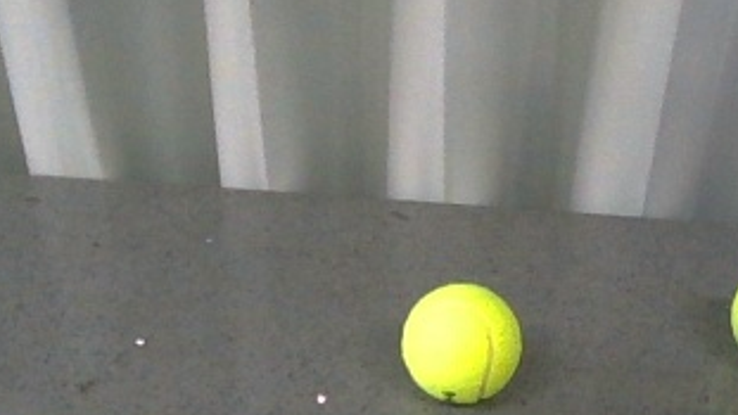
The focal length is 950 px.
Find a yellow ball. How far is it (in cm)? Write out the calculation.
Location: (461, 335)
Edge pixels: (461, 283), (461, 404)
Apparent size = 404 - 283 = 121 px
Physical size ≈ 6.8 cm
Depth = focal length · physical size / apparent size = 950 · 6.8 / 121 = 53.4 cm
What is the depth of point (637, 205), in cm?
74.5
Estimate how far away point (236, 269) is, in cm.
65.5
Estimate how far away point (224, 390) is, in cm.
54.6
